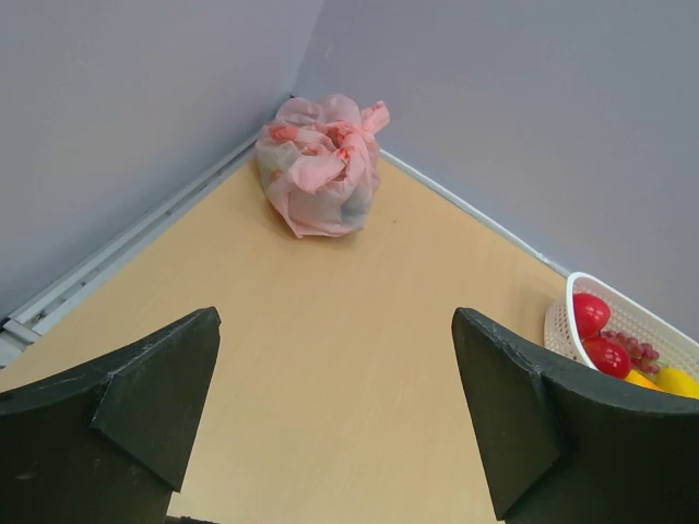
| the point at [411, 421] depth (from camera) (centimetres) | 50.8 |
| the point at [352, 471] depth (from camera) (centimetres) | 44.3 |
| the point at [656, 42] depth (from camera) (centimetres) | 61.1 |
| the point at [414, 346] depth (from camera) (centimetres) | 58.2 |
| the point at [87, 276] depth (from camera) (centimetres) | 46.4 |
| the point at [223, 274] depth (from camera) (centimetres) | 52.4 |
